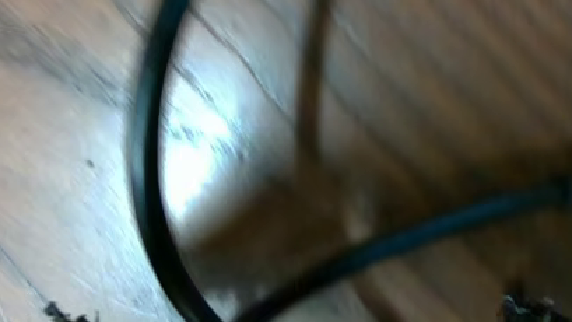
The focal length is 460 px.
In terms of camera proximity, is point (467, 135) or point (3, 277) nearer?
point (467, 135)

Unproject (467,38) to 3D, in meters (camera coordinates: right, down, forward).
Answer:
(0.033, -0.022, 0.084)

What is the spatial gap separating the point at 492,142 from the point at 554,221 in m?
0.021

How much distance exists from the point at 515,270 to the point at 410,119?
3.9 cm

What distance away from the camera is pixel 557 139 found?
85 mm

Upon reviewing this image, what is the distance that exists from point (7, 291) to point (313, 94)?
99 millimetres

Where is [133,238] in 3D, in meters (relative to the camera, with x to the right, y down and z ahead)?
(-0.037, 0.019, 0.109)

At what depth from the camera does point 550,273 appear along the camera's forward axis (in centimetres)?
9.1

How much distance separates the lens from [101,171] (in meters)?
0.106

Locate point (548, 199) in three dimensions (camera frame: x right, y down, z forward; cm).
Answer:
(5.1, 0.8, 8.8)

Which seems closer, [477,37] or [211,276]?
[477,37]

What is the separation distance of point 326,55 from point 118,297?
79mm

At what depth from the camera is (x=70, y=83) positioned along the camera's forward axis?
102mm

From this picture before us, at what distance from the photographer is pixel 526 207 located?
89 mm

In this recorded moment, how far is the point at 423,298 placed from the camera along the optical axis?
9.8 cm

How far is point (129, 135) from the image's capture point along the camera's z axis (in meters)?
0.102

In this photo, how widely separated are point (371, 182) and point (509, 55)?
3.5 cm

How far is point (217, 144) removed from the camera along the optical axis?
9.9cm

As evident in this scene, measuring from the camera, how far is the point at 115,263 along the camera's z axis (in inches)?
4.41

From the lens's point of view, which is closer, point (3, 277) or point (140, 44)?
point (140, 44)

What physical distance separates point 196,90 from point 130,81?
1.5 centimetres
